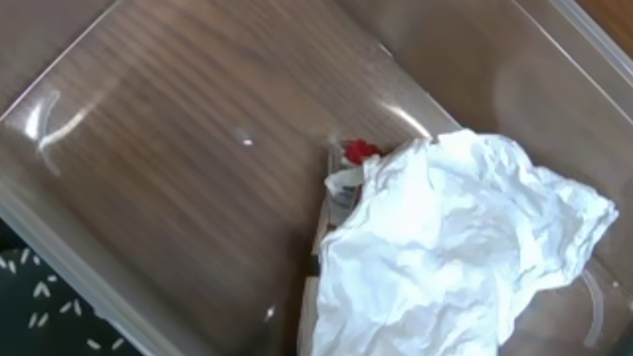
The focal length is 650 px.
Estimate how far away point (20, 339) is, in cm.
28.4
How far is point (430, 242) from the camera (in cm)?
27.0
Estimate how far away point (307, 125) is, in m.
0.310
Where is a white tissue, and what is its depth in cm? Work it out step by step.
Pixel: (473, 230)
Edge pixels: (321, 258), (496, 350)
Apparent size = √((496 - 321)² + (350 - 258)²) = 198 px
True size ≈ 7.8 cm
Depth = focal length · true size / apparent size = 650 · 7.8 / 198 = 25.6 cm
